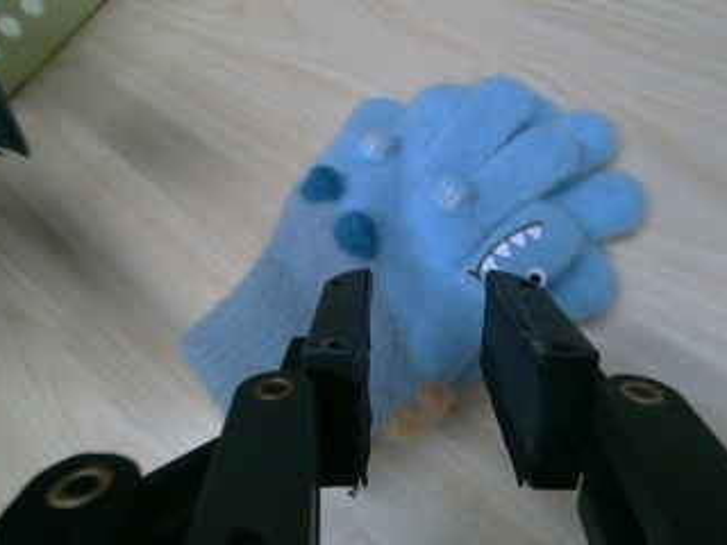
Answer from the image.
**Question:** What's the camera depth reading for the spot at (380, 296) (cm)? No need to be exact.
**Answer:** That's 15 cm.

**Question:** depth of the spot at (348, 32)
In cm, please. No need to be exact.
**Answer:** Roughly 21 cm from the viewpoint.

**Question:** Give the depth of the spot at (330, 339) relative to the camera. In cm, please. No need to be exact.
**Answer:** It's 8 cm away.

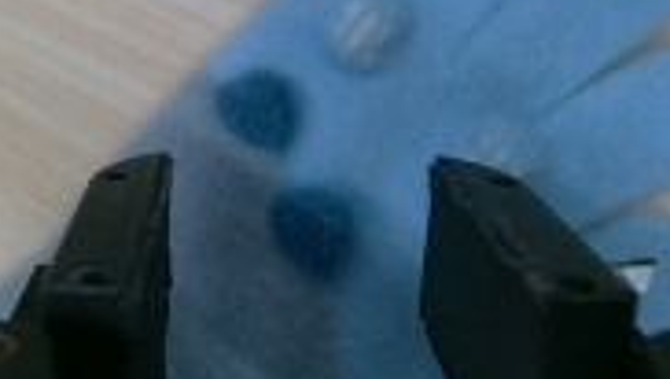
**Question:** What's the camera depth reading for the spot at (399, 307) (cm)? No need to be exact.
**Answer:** That's 11 cm.

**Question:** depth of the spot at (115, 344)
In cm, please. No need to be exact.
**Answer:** Roughly 7 cm from the viewpoint.

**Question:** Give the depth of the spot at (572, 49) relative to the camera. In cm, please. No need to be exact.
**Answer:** It's 13 cm away.

